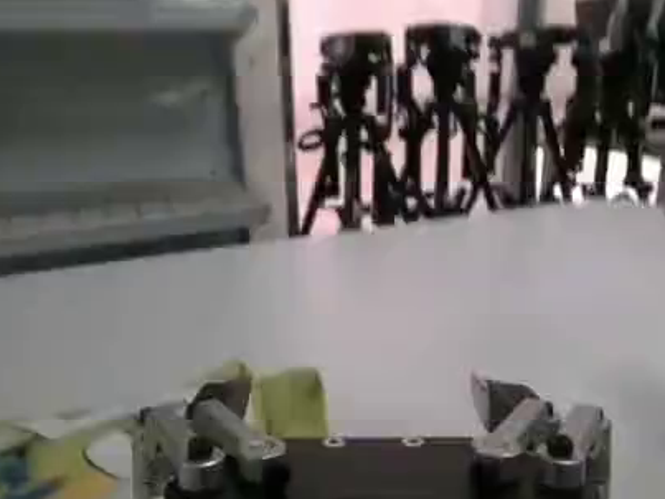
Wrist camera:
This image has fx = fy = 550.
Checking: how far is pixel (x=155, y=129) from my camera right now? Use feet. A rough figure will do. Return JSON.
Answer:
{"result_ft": 4}
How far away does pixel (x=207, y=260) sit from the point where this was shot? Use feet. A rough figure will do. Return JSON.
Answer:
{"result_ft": 2}
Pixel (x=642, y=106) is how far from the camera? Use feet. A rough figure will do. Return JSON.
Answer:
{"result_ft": 5}
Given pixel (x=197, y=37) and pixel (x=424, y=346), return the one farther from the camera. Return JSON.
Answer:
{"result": "pixel (x=197, y=37)"}
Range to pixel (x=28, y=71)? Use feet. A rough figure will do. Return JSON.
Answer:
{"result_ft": 4}
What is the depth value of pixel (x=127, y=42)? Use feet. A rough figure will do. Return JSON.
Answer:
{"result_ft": 4}
